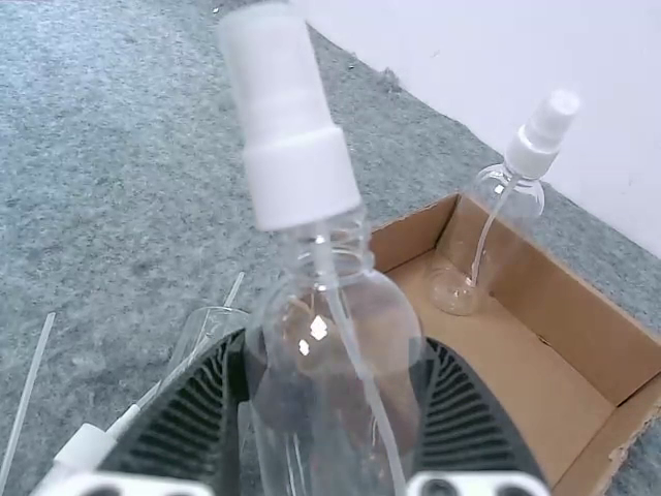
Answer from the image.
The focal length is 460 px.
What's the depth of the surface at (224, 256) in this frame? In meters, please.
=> 0.282 m from the camera.
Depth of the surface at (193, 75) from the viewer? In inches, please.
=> Looks like 16.8 in.
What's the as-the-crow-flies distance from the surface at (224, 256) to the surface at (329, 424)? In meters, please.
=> Somewhere around 0.186 m.
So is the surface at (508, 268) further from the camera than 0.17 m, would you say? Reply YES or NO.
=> YES
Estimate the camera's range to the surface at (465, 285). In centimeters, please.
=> I'd estimate 29.9 cm.
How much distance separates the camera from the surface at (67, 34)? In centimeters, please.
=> Looks like 43.3 cm.
